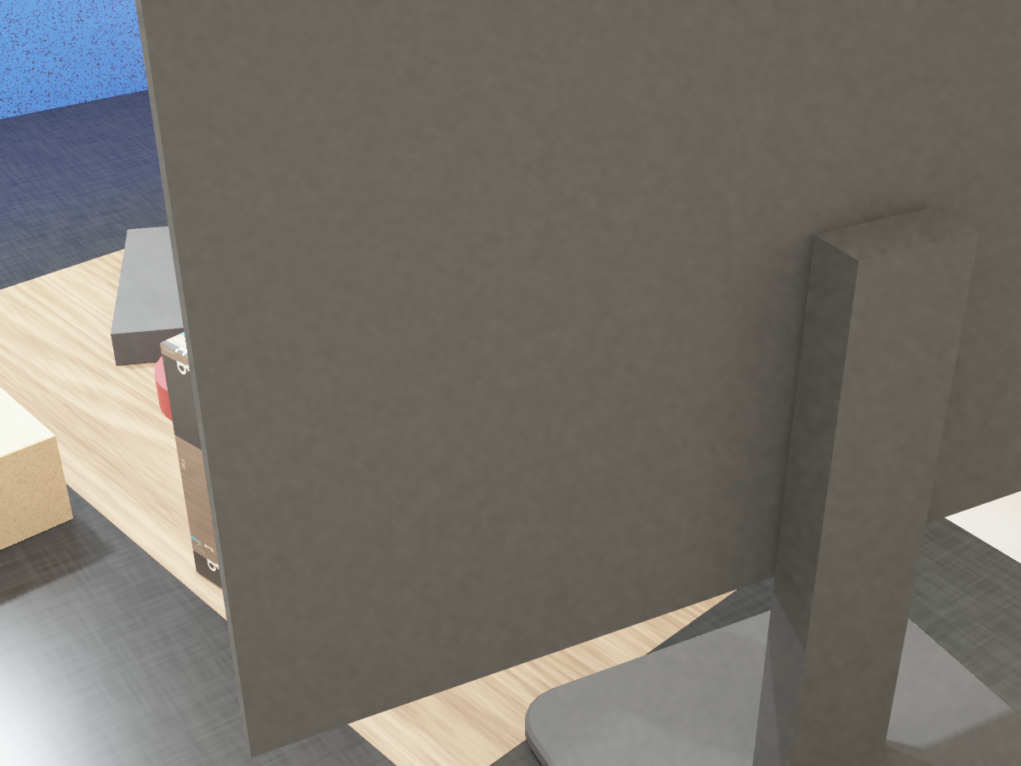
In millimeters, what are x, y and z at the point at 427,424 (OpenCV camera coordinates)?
(-28, 14, 450)

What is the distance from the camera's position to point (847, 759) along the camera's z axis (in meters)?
0.611

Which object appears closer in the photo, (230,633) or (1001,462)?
(230,633)

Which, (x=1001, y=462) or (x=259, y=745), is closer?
(x=259, y=745)

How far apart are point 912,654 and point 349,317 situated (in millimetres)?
407

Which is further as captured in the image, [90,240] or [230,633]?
[90,240]

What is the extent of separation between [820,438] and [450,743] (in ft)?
0.835

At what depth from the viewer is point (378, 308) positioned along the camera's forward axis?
1.381 feet

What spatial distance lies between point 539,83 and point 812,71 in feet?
0.343

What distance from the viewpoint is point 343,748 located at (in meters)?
0.651

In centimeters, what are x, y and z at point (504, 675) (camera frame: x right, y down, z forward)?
(-0.3, 15.1, 69.4)

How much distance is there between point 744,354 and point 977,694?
0.273m

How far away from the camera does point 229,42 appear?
0.362 m

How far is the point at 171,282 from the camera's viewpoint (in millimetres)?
1030

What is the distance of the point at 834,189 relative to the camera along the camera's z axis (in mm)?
484

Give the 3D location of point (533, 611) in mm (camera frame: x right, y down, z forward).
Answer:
(9, 87, 514)

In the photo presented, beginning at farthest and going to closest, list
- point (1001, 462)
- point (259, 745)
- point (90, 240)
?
1. point (90, 240)
2. point (1001, 462)
3. point (259, 745)

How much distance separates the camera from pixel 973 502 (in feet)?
2.000

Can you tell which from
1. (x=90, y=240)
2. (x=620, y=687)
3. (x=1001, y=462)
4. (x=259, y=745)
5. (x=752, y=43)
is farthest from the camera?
(x=90, y=240)

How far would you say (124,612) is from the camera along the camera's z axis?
740 mm

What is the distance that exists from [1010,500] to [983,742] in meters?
1.439

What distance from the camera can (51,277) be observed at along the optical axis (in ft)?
3.614

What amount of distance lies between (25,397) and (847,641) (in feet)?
2.011
